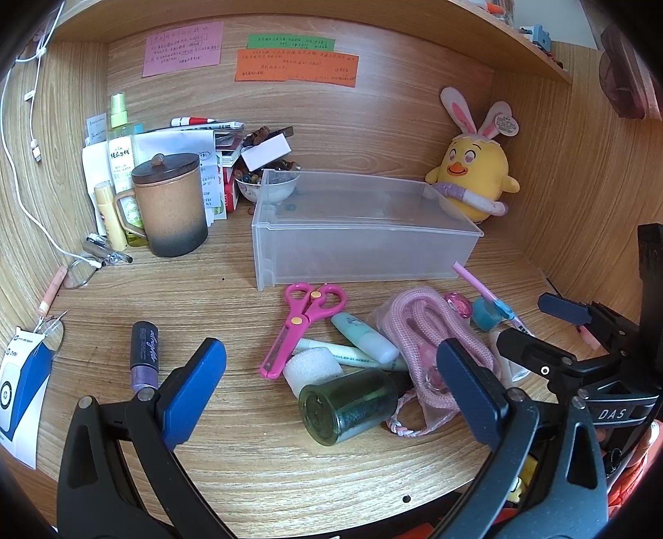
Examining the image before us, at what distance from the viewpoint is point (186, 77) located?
288mm

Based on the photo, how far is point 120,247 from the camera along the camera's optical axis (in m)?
0.27

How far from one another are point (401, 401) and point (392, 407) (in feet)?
0.10

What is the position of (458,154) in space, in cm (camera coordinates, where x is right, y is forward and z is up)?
(23.8, 40.3, 21.3)

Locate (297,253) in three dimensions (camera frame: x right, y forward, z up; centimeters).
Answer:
(-3.2, 24.1, 1.4)

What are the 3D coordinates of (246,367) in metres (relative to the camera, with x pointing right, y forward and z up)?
(-0.069, 0.187, -0.081)

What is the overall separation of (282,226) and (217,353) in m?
0.14

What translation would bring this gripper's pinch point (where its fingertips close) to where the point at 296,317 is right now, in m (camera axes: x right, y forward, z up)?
(-0.029, 0.080, -0.007)

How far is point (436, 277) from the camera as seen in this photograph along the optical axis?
302 mm

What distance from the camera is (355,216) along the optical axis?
40.5 centimetres

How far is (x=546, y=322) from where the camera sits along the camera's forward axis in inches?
10.03

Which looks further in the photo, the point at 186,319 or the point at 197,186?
the point at 197,186

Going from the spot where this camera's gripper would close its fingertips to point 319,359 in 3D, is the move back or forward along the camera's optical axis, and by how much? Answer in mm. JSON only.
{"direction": "forward", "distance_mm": 33}

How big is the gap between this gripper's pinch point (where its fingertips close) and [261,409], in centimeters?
9.1

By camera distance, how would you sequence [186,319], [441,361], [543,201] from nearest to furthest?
[441,361], [186,319], [543,201]

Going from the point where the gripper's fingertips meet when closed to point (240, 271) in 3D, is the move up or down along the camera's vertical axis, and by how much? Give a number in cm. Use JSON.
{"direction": "up", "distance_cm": 3.0}

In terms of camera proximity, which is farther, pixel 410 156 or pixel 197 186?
pixel 410 156

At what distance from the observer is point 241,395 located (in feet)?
0.55

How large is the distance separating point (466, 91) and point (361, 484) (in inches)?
25.49

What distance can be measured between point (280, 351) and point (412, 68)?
20.31 inches

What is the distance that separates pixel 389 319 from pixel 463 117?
1.478ft

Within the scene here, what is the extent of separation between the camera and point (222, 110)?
1.144 ft

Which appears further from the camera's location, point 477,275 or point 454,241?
point 477,275

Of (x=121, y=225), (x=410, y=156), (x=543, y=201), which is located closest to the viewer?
(x=121, y=225)

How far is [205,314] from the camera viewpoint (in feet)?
0.73

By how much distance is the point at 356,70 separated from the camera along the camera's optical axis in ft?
1.15

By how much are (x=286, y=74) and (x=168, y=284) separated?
1.227ft
